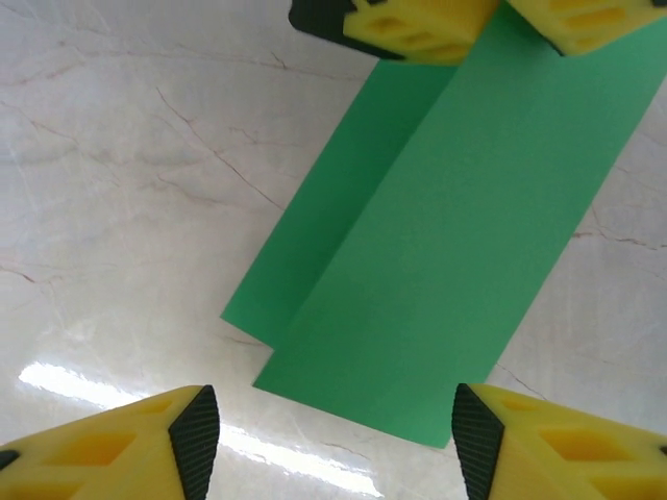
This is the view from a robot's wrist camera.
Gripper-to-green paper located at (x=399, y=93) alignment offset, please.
2.4 centimetres right and 5.8 centimetres up
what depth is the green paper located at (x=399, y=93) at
15.0 centimetres
